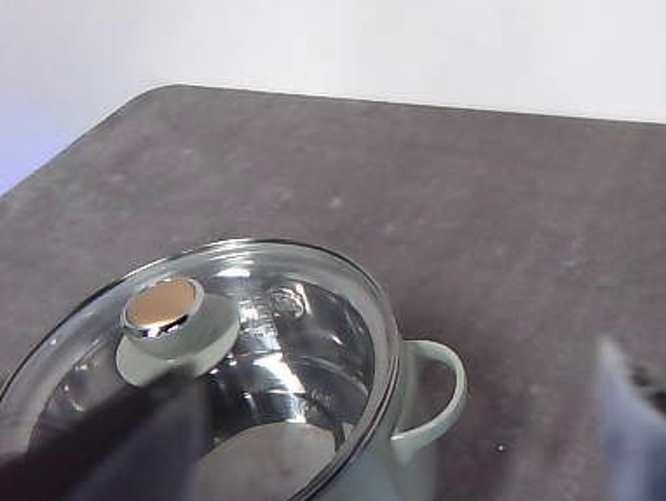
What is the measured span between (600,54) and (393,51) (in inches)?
9.53

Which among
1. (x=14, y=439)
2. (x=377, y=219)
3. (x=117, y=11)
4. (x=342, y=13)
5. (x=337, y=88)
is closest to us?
(x=14, y=439)

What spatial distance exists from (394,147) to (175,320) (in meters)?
0.487

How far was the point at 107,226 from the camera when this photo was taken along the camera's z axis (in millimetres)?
869

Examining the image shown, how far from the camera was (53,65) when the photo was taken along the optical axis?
1243mm

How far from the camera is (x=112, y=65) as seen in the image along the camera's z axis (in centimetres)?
117.4

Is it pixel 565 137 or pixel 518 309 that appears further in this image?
pixel 565 137

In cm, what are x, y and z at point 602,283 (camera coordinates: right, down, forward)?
(21.9, 2.7, 62.4)

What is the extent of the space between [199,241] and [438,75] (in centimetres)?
33.0

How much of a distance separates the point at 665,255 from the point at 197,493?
0.407 meters

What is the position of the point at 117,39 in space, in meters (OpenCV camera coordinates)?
(-0.300, -0.297, 1.130)

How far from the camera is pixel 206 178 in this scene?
90.1 cm

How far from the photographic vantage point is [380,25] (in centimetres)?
88.8

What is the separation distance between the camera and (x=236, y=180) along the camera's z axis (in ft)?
2.897

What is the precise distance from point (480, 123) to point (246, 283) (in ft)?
1.384

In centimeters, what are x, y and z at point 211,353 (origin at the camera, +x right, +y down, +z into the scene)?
(-6.5, 5.5, 43.3)

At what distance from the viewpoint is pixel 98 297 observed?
20.32 inches

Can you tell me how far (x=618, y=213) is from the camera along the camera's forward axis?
0.683 meters

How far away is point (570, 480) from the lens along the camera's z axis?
1.642 feet

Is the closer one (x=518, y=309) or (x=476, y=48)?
(x=518, y=309)

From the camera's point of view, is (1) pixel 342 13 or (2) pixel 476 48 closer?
(2) pixel 476 48

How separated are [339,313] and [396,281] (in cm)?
18.3

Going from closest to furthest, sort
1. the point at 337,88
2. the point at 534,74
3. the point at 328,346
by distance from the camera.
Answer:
the point at 328,346, the point at 534,74, the point at 337,88
